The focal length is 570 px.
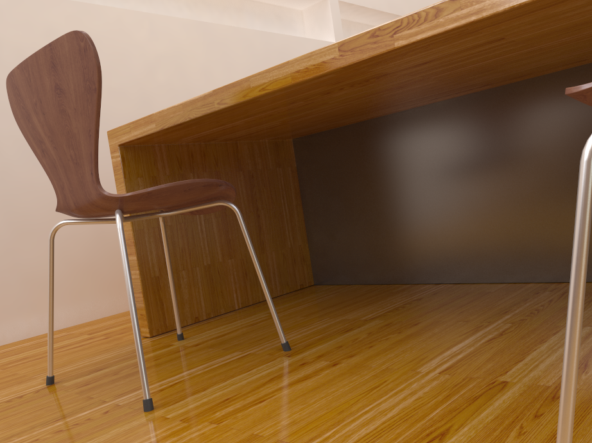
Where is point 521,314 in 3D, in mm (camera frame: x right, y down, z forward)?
(506, 209, 1276)

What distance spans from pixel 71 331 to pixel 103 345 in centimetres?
38

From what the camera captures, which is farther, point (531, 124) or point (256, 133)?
point (256, 133)

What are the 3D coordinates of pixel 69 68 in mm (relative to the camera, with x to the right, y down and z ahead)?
(-413, -280, 1043)

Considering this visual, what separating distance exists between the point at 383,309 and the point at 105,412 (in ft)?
2.57

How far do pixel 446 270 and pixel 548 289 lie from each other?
345 mm

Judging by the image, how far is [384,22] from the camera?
3.99 m

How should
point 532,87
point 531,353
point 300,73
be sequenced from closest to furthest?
point 531,353 → point 300,73 → point 532,87

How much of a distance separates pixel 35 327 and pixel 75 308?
6.0 inches

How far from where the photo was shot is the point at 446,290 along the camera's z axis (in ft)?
5.52

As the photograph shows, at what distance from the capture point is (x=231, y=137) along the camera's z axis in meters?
1.82

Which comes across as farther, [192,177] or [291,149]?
[291,149]

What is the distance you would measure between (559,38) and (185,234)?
44.9 inches

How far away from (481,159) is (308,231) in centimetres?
73

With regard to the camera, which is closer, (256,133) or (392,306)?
(392,306)

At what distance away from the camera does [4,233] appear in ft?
6.29

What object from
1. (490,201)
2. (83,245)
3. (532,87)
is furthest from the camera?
(83,245)

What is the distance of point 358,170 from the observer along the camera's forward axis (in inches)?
76.8

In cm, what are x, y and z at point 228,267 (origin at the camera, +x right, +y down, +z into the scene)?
(-22, 15, 186)

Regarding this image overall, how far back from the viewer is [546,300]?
1.37 m

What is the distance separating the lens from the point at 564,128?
149cm

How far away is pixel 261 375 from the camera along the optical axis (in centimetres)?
111

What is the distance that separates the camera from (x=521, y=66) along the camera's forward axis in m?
1.33
